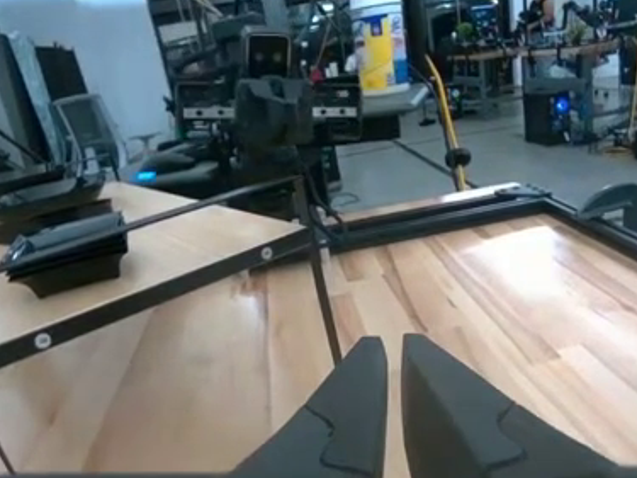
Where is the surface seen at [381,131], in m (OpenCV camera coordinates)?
(0.119, -0.199, 1.037)

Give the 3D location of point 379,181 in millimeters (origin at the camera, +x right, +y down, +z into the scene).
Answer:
(455, -419, 4046)

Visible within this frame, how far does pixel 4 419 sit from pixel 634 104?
4.907 meters

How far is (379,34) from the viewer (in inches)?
45.65

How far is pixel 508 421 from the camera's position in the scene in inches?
2.66

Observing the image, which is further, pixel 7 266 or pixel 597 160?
pixel 597 160

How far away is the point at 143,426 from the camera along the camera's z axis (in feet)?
1.419

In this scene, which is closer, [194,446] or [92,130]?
[194,446]

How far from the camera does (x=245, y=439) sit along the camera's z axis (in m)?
0.392

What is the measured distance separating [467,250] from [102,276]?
46.6 cm

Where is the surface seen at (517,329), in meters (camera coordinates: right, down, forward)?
(0.175, 0.079, 0.472)

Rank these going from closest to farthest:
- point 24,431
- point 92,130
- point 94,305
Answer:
1. point 94,305
2. point 24,431
3. point 92,130

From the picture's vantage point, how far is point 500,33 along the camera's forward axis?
466.7 centimetres

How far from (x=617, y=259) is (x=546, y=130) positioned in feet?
14.965

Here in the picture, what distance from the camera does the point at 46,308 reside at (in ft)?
0.954

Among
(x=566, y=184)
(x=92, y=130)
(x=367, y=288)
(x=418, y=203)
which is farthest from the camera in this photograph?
(x=92, y=130)

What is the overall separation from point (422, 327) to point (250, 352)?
0.534 feet

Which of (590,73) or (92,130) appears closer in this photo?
(92,130)

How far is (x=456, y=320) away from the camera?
0.505m

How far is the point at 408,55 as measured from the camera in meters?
1.273

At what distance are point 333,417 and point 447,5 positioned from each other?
5.212 meters

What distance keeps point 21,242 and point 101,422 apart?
0.194 metres

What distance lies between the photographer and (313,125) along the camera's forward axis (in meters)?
0.549
